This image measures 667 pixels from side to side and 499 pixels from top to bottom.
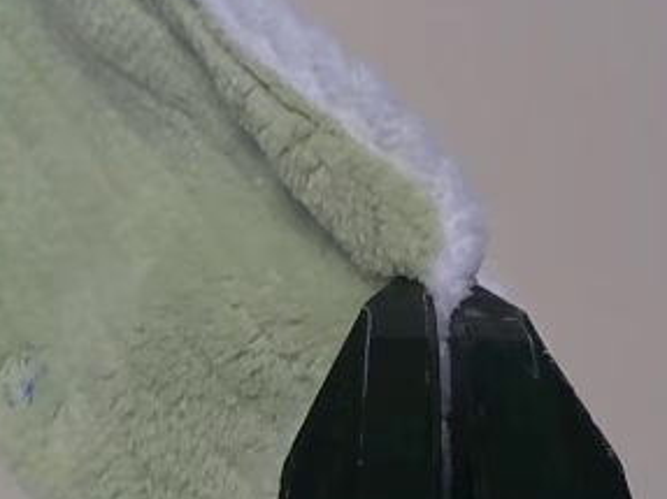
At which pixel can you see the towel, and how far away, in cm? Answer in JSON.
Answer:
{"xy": [26, 182], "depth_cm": 18.1}

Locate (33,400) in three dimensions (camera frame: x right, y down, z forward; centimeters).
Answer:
(-5.4, 2.7, 16.5)

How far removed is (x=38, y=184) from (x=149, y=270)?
0.097 ft

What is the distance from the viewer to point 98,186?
18.1 centimetres

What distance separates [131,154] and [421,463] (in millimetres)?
113

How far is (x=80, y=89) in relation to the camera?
0.188 metres

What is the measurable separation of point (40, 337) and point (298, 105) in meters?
0.066

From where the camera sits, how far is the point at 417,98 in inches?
9.40

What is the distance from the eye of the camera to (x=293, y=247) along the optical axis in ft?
0.544

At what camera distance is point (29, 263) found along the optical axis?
175 millimetres

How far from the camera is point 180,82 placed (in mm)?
180

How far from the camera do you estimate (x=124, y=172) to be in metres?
0.181

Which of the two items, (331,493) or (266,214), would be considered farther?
(266,214)

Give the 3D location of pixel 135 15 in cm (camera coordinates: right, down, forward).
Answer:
(-4.0, -4.8, 18.5)

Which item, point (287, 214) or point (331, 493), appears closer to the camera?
point (331, 493)

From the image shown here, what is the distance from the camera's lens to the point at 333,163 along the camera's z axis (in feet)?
0.477

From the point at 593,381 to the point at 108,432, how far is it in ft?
0.367
